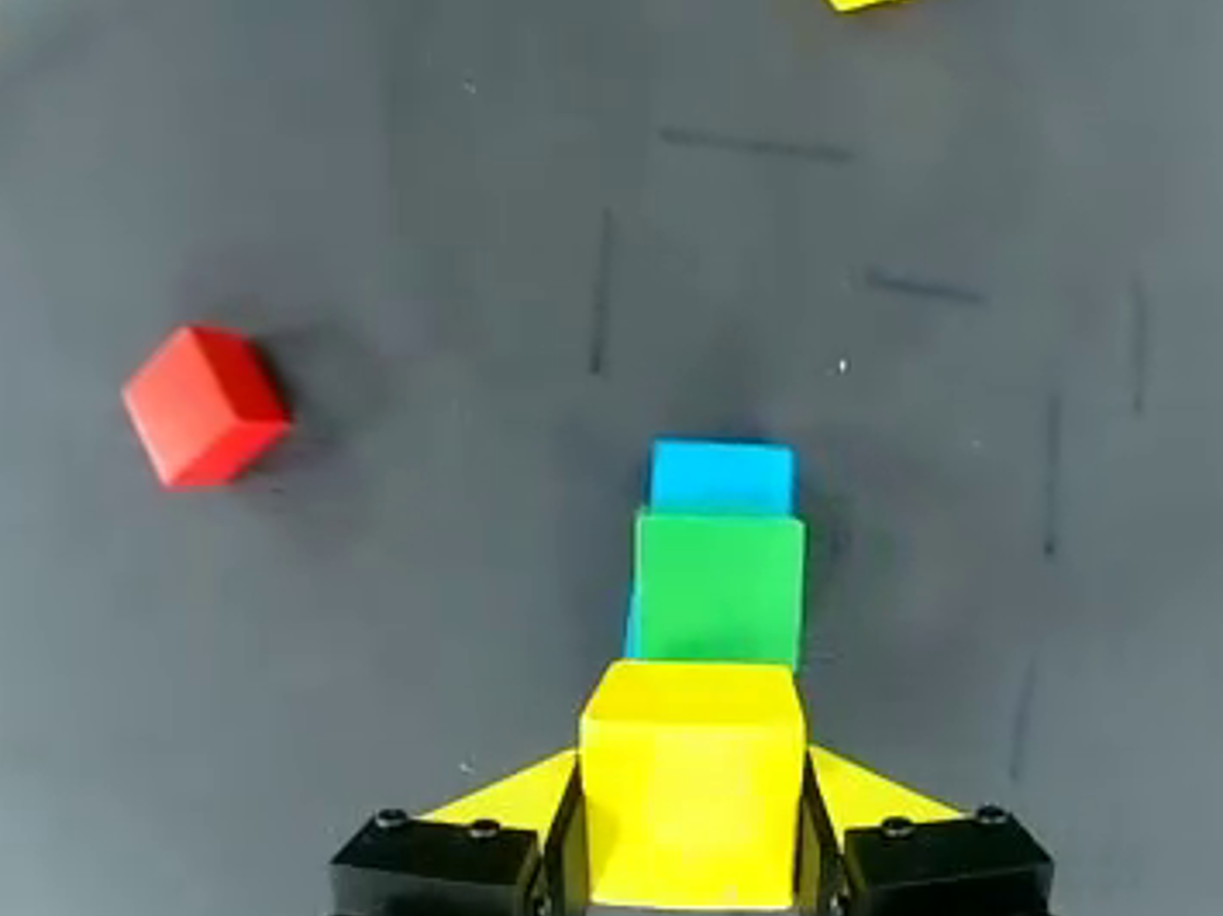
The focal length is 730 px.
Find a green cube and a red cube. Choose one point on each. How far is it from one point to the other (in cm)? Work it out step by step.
Green cube: pixel (714, 573), depth ≈ 12.9 cm
Red cube: pixel (201, 401), depth ≈ 14.3 cm
Offset in the image plane ≈ 12.9 cm
Depth offset = 14.3 - 12.9 = 1.4 cm
Straight-line distance = √(offset in the image plane² + depth offset²) = √(12.9² + 1.4²) = 13.0 cm
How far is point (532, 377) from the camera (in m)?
0.181
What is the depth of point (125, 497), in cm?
16.9
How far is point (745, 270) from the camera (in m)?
0.185
